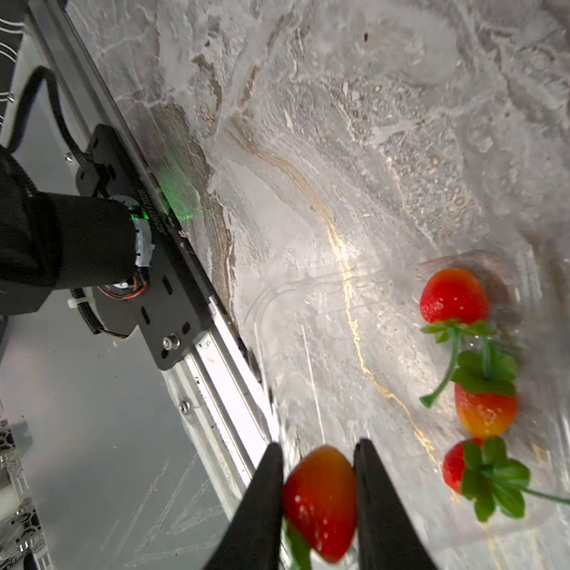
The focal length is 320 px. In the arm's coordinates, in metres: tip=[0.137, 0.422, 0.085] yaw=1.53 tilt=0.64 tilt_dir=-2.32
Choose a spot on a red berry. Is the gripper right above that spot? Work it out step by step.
Red berry: pixel (455, 299)
Where the gripper would land: (402, 378)
Offset right in the picture ≈ 0.027 m
Offset up in the picture ≈ 0.041 m
Picture right, in the arm's axes = (cos(yaw), sin(yaw)) = (cos(1.53), sin(1.53)) = (0.041, 0.999)
Picture up, in the arm's axes = (-sin(yaw), cos(yaw)) = (-0.999, 0.041)
Move = offset right · picture right + offset up · picture up = 0.027 · (0.041, 0.999) + 0.041 · (-0.999, 0.041) = (-0.040, 0.029) m
New position = tip + move = (0.137, 0.422) + (-0.040, 0.029) = (0.097, 0.451) m
Length of the move = √((-0.040)² + 0.029²) = 0.049 m
Lined up (within 0.02 m)? 0.049 ≥ 0.02, so no
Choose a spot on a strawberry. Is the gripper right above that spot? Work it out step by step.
Strawberry: pixel (319, 489)
Where the gripper would land: (402, 378)
Offset right in the picture ≈ 0.009 m (as if seen from straight overhead; perspective puts the point's pixel left of the landing spot)
Offset up in the picture ≈ 0.006 m (as if seen from straight overhead; perspective puts the point's pixel below the landing spot)
Picture right, in the arm's axes = (cos(yaw), sin(yaw)) = (cos(1.53), sin(1.53)) = (0.041, 0.999)
Picture up, in the arm's axes = (-sin(yaw), cos(yaw)) = (-0.999, 0.041)
Move = offset right · picture right + offset up · picture up = 0.009 · (0.041, 0.999) + 0.006 · (-0.999, 0.041) = (-0.006, 0.009) m
New position = tip + move = (0.137, 0.422) + (-0.006, 0.009) = (0.131, 0.431) m
Length of the move = √((-0.006)² + 0.009²) = 0.011 m
Lined up (within 0.02 m)? 0.011 < 0.02, so yes
